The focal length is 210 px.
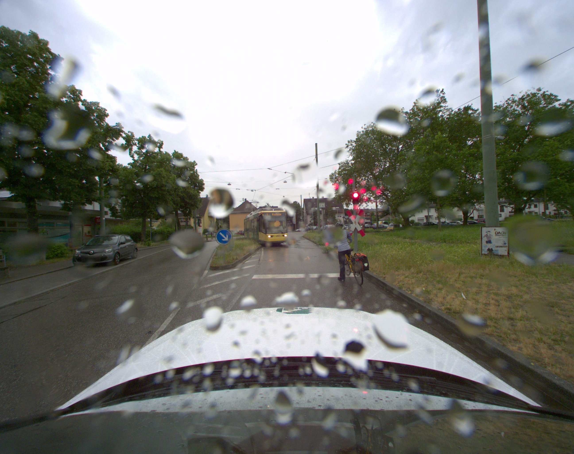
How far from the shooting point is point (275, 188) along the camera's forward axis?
79.1 ft

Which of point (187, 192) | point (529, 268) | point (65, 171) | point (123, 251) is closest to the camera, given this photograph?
point (529, 268)

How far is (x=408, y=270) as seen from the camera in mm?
6222

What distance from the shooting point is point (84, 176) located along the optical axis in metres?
15.3

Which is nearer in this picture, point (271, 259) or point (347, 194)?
point (271, 259)

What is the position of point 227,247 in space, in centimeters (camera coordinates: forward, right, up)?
(1321, -389, -132)

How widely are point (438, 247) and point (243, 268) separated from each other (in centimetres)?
758

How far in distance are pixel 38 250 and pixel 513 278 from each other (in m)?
21.2

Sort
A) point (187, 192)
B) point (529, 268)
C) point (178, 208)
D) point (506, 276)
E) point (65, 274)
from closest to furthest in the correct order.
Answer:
point (506, 276), point (529, 268), point (65, 274), point (187, 192), point (178, 208)

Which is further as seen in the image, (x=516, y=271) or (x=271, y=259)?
(x=271, y=259)

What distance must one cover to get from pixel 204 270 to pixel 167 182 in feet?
57.9

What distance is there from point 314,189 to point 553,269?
23522 mm

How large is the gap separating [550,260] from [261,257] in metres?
10.3

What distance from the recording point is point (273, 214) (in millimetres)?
18195

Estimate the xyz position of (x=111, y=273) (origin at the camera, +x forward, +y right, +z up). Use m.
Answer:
(8.80, -7.36, -1.93)

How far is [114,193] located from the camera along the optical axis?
21.7m

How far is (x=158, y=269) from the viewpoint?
909 centimetres

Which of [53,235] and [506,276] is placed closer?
[506,276]

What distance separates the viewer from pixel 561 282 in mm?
4520

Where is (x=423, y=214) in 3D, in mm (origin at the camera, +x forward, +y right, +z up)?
(72723, 45033, 3833)

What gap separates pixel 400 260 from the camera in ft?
22.0

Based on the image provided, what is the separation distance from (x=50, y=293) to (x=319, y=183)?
78.2ft

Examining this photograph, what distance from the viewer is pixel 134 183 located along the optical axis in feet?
67.1
